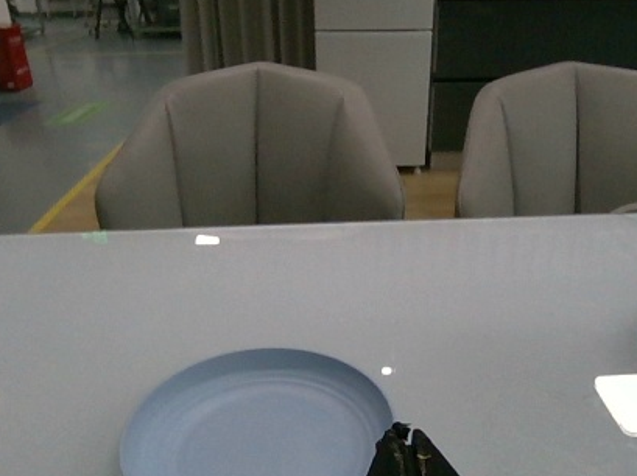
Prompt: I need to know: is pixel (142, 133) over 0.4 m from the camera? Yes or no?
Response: yes

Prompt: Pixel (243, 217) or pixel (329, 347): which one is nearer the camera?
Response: pixel (329, 347)

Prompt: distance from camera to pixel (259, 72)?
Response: approximately 1.064 m

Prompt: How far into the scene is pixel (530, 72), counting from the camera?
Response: approximately 1.066 m

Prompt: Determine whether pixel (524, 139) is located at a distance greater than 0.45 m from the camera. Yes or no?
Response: yes

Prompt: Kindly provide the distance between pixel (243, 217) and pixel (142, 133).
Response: approximately 0.208 m

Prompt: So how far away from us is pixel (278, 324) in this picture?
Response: approximately 0.626 m

